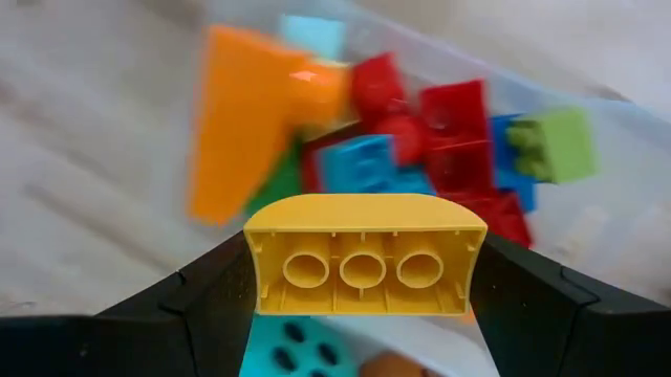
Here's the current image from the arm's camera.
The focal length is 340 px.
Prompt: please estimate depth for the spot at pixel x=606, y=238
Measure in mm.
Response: 220

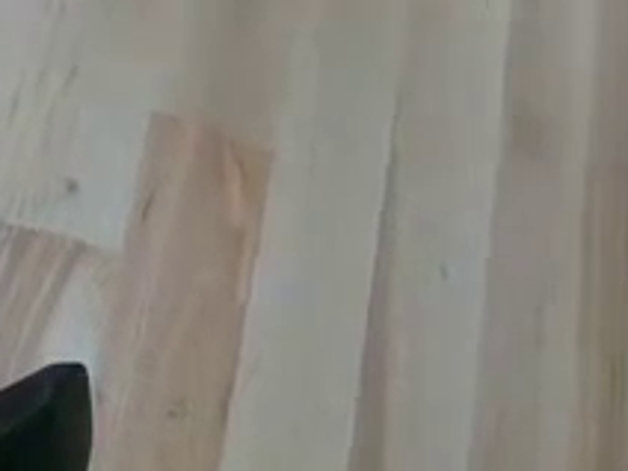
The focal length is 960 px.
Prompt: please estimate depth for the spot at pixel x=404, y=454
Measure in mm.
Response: 324

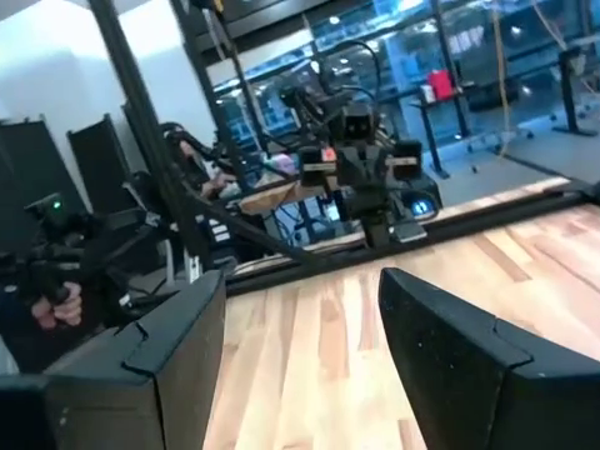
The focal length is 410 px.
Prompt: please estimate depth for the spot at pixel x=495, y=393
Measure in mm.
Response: 63

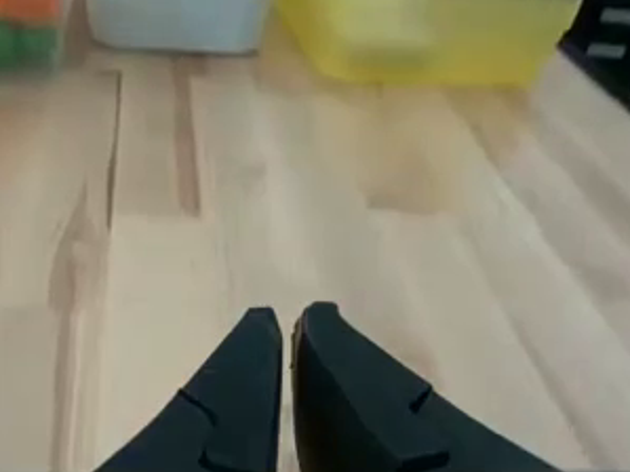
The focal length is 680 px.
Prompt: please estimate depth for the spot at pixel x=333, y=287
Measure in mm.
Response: 307

